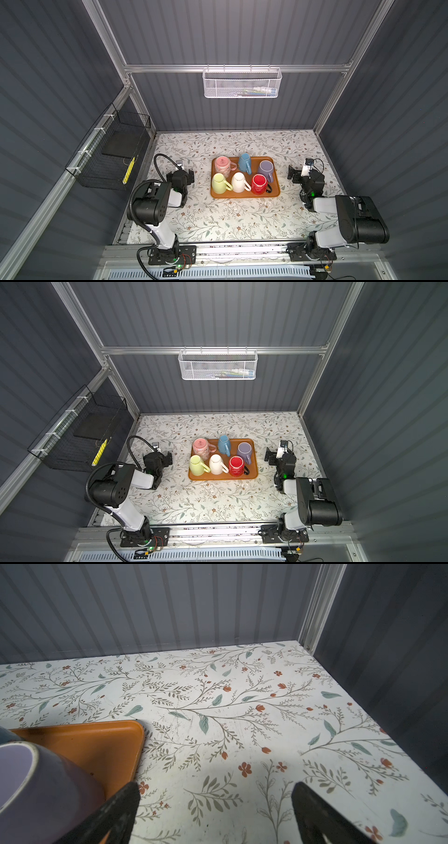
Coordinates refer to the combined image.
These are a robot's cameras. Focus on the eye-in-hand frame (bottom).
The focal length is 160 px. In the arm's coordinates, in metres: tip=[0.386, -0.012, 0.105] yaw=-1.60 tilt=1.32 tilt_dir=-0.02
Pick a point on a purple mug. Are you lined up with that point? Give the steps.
Purple mug: pixel (36, 782)
Where the gripper would land if it went straight down: (217, 830)
Offset right in the image: about -0.124 m
Offset up in the image: about 0.009 m
Image right, in the arm's axes = (cos(yaw), sin(yaw)) = (cos(-1.60), sin(-1.60)) = (-0.029, -1.000)
Image up, in the arm's axes = (-sin(yaw), cos(yaw)) = (1.000, -0.029)
Move = offset right * image right + offset up * image up = -0.124 * (-0.029, -1.000) + 0.009 * (1.000, -0.029) = (0.013, 0.124) m
Target = tip + move = (0.386, -0.012) + (0.013, 0.124) = (0.399, 0.112) m
Distance to move = sqrt(0.013^2 + 0.124^2) = 0.125 m
Lined up (within 0.02 m)? 0.125 >= 0.02, so no
